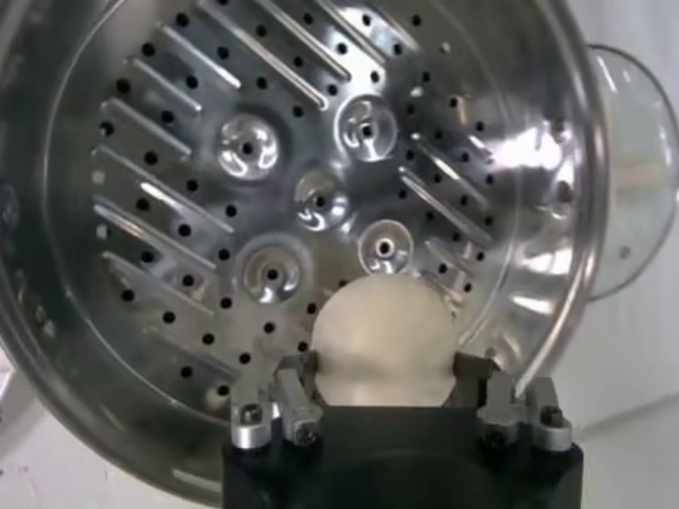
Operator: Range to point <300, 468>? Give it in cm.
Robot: ~13.5 cm
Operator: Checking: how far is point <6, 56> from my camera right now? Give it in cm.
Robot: ~17.2 cm
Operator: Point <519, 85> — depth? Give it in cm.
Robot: ~27.2 cm
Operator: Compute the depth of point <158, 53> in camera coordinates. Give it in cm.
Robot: ~24.0 cm
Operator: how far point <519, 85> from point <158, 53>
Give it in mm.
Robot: ~204 mm
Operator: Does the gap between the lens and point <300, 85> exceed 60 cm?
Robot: No
